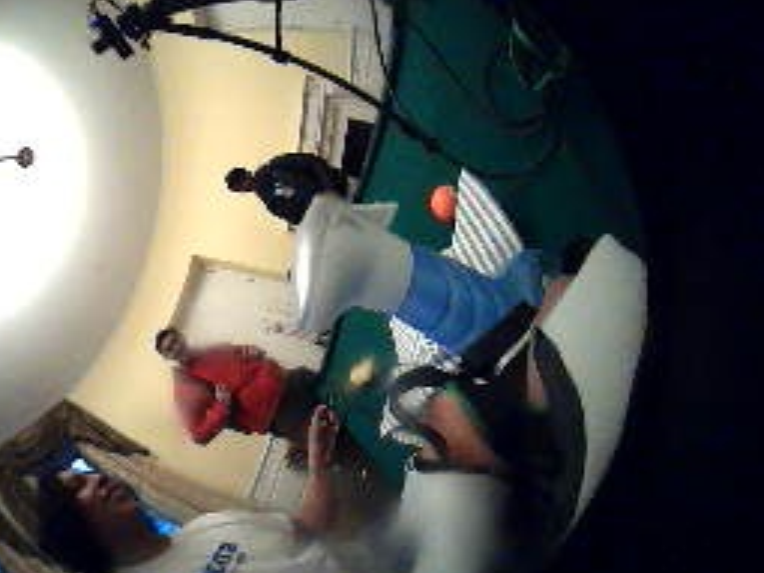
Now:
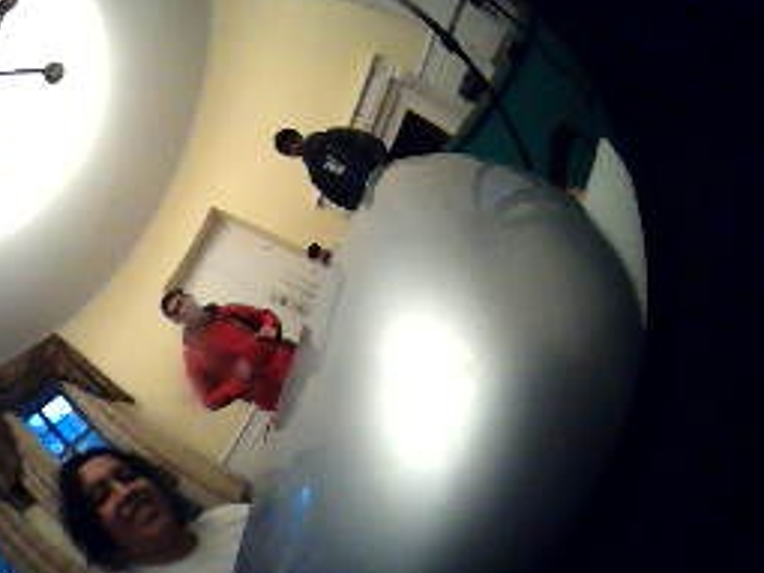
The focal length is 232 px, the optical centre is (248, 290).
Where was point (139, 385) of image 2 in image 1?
[151, 435]
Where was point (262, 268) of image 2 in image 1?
[247, 300]
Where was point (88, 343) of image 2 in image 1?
[97, 404]
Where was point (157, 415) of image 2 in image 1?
[174, 462]
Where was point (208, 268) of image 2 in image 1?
[198, 311]
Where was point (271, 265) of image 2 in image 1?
[255, 296]
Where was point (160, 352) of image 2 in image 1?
[167, 400]
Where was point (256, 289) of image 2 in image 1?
[248, 323]
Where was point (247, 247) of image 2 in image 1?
[230, 284]
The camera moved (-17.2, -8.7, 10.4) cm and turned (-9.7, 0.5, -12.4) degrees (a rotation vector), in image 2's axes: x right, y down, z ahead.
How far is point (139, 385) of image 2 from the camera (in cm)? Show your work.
In image 1: (151, 435)
Lens distortion: too large to triangulate
Depth: about 243.2 cm
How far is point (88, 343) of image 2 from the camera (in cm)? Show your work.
In image 1: (97, 404)
Lens distortion: too large to triangulate
Depth: about 264.4 cm
